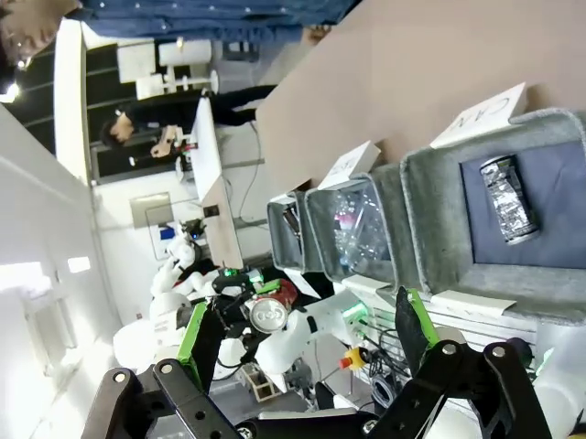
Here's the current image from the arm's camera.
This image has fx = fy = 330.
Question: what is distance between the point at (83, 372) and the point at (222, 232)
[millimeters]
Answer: About 2225mm

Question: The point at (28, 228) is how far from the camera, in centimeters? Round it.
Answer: About 241cm

